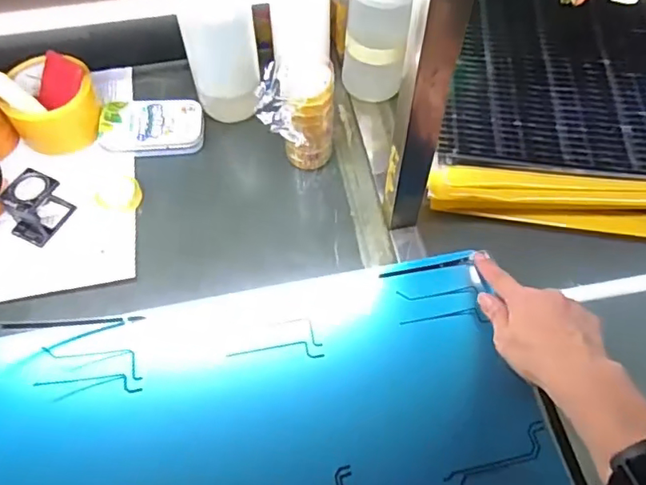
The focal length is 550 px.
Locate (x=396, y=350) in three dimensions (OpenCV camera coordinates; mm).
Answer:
(66, 97, 491)

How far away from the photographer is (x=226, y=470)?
44.5 cm

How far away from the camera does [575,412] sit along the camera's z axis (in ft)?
1.210

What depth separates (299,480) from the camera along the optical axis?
44.1 cm

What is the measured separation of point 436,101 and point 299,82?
15.1 centimetres

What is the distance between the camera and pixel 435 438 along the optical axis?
45.1 centimetres

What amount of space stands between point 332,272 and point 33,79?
16.21 inches

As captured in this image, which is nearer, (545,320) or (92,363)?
(545,320)

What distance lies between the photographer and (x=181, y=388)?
0.481 meters

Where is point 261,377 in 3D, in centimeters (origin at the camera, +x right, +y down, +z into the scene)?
(-5.4, 11.9, 48.3)

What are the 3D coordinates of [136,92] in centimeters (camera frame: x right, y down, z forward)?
(-23.0, -18.5, 67.8)

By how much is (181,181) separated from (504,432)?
0.405 m

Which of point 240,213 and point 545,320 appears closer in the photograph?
point 545,320

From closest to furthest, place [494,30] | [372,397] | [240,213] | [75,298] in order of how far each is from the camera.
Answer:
[372,397]
[75,298]
[240,213]
[494,30]

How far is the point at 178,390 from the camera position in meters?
0.480

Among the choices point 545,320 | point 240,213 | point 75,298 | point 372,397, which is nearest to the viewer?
point 545,320

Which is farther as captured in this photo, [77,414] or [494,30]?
[494,30]

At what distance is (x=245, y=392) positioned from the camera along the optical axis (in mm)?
476

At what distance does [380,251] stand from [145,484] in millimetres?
295

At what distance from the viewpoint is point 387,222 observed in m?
0.568

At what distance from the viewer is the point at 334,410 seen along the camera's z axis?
466 millimetres

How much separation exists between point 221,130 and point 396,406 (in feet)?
1.199

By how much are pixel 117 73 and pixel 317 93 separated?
313 mm
